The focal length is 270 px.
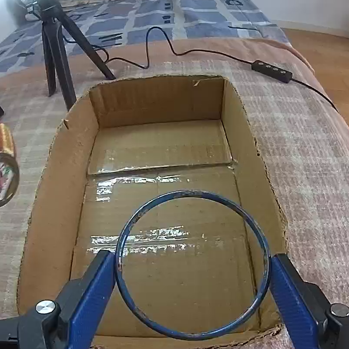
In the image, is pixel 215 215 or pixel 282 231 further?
pixel 215 215

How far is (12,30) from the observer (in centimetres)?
91.4

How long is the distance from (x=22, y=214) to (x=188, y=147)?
201 millimetres

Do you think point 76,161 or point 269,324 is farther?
point 76,161

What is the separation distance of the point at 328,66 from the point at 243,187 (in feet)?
3.996

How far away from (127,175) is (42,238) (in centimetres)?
11.5

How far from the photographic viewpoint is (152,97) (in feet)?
0.995

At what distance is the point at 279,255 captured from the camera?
0.106 m

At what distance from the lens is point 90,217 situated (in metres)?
0.248

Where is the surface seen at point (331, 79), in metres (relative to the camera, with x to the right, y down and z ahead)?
(0.690, -0.432, 0.996)

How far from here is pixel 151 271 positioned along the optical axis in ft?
0.684

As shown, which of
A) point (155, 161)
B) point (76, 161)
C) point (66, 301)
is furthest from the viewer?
point (155, 161)

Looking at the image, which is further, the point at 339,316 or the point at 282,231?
the point at 282,231

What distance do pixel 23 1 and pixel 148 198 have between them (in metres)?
1.144

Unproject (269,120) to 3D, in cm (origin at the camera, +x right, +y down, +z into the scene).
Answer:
(11.9, -6.9, 32.1)

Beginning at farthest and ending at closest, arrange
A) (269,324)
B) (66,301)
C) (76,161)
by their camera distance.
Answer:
(76,161) → (269,324) → (66,301)

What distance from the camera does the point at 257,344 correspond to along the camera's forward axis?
0.165 meters

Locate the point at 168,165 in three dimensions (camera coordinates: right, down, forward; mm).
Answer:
(-6, -9, 278)

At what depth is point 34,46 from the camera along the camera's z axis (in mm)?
660

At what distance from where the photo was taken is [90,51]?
0.373m

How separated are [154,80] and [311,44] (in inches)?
55.21

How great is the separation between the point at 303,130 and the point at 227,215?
0.163 metres

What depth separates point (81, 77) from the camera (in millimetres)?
446
